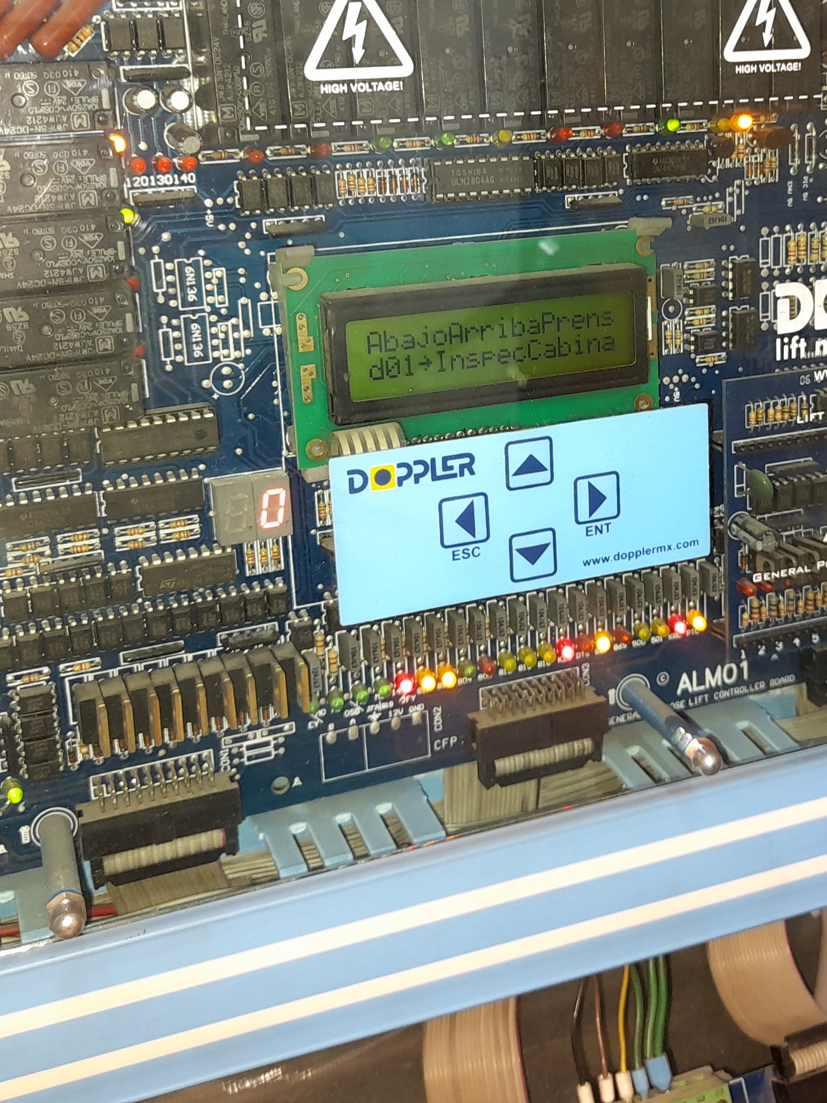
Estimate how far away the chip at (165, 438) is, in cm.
29.4
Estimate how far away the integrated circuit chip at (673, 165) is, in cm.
32.3
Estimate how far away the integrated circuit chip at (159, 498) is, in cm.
29.6
